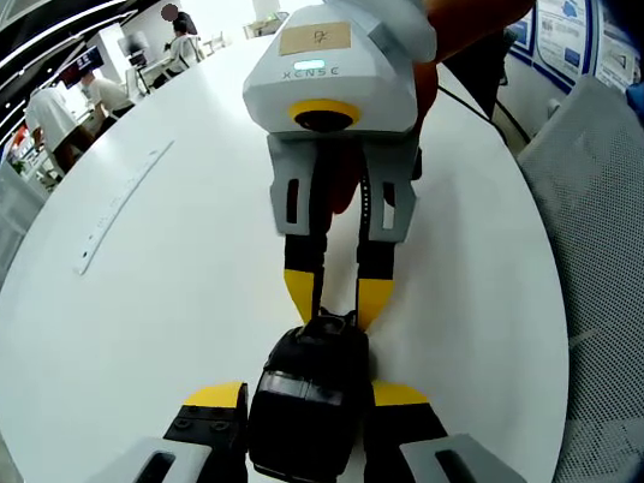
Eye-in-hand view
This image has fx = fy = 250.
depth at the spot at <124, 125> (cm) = 66.9
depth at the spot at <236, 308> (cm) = 19.0
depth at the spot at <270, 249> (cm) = 21.8
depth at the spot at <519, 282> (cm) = 16.5
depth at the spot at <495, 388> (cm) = 12.4
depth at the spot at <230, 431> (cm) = 6.0
